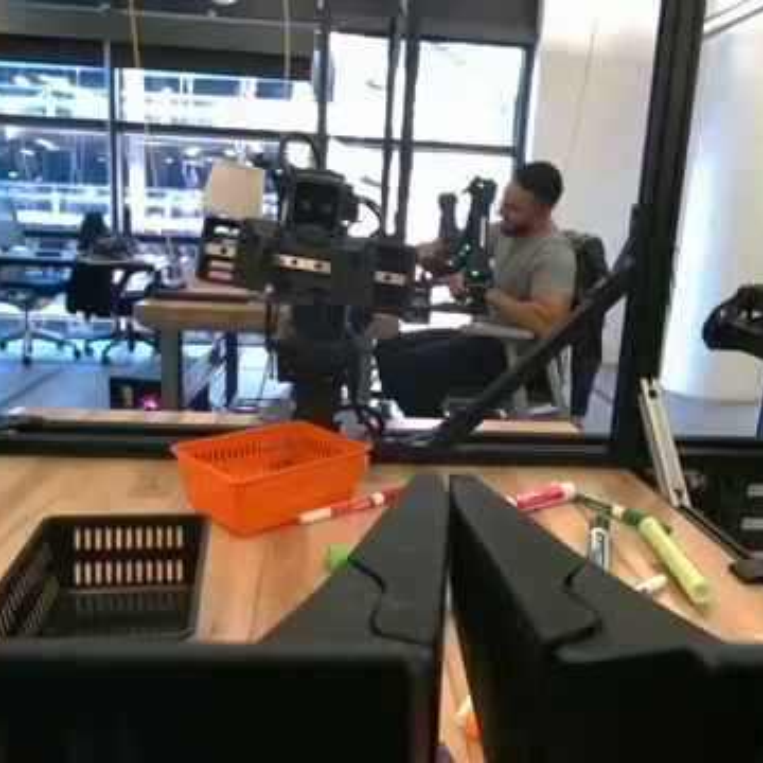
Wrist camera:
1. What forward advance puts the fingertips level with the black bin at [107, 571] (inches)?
Close to 12.2 in.
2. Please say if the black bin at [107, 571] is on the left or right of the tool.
Left.
